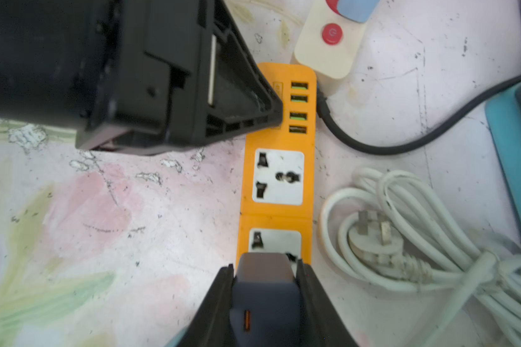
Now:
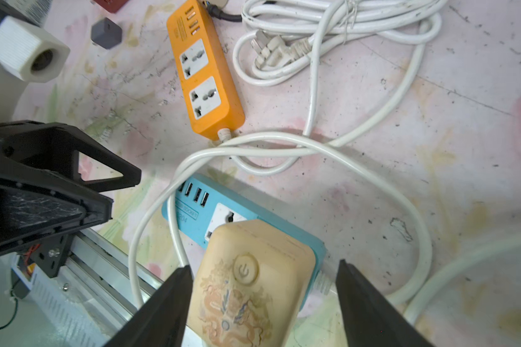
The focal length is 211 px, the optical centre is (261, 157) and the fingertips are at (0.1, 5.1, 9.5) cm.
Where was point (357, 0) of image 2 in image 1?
[505, 273]
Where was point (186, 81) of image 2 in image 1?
[253, 204]
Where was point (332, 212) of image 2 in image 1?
out of view
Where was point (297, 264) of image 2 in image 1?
out of view
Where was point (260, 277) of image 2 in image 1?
out of view
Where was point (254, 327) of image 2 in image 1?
out of view
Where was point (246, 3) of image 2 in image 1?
[397, 179]
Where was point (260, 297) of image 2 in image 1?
out of view
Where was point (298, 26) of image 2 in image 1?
[432, 248]
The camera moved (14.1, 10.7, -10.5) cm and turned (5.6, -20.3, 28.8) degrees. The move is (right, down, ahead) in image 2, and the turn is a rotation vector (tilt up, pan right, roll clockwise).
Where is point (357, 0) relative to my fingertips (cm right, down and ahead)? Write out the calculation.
Same point in image 1: (505, 273)
Lens distortion: small
Without the rotation = (505, 273) rotated by (-5.6, 20.3, -28.8) degrees = (941, 123)
Disparity in x = 941 - 357 = 584 px
Pixels from centre = 941 - 261 = 680 px
Depth = (focal length · move right - pixels from centre · move ahead) / disparity = (211 · 14.1 - 680 · (-10.5)) / 584 = (2975.1 - (-7140)) / 584 = 10115.1 / 584 = 17.3 cm
Right of the camera ≈ 7.8 cm
Down from the camera ≈ -12.0 cm
Offset = (right, down, depth) - fingertips = (7.8, -12.0, 17.3) - (0.1, 5.1, 9.5) = (7.7, -17.1, 7.8) cm
Between the fingers? no
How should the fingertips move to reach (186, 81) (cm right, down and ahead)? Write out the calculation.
Same point in image 1: (253, 204)
Lens distortion: small
Without the rotation = (253, 204) rotated by (-5.6, 20.3, -28.8) degrees = (360, 208)
Disparity in x = 360 - 186 = 174 px
Pixels from centre = 360 - 261 = 99 px
Depth = (focal length · move right - pixels from centre · move ahead) / disparity = (211 · 14.1 - 99 · (-10.5)) / 174 = (2975.1 - (-1039.5)) / 174 = 4014.6 / 174 = 23.1 cm
Right of the camera ≈ -8.2 cm
Down from the camera ≈ -7.8 cm
Offset = (right, down, depth) - fingertips = (-8.2, -7.8, 23.1) - (0.1, 5.1, 9.5) = (-8.3, -12.9, 13.6) cm
Between the fingers? no
